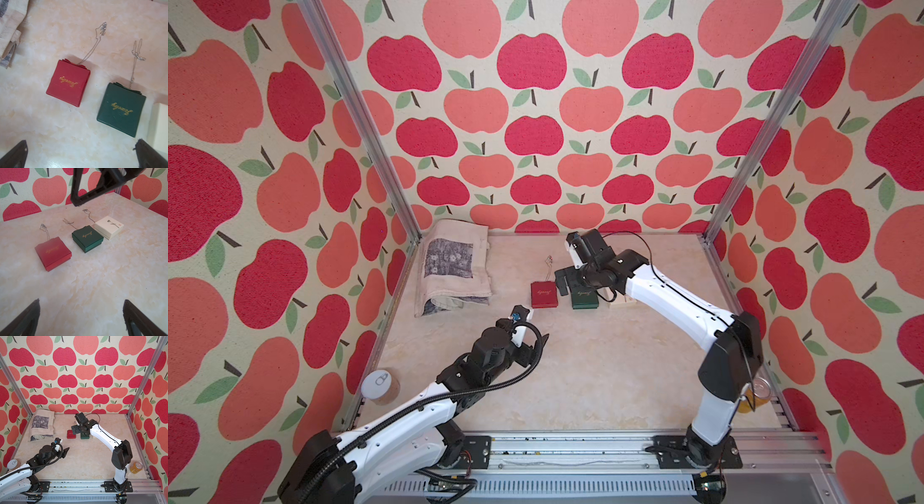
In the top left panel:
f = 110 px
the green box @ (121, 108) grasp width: 8.4 cm
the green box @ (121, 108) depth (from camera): 24.4 cm
